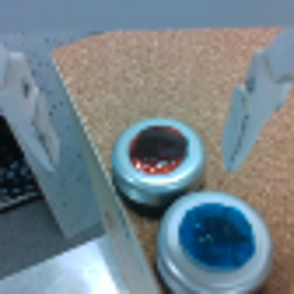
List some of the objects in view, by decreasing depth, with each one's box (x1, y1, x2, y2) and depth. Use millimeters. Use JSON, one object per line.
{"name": "silver jar with red top", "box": [112, 119, 206, 206], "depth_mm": 253}
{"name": "silver jar with blue top", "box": [158, 192, 273, 294], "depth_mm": 207}

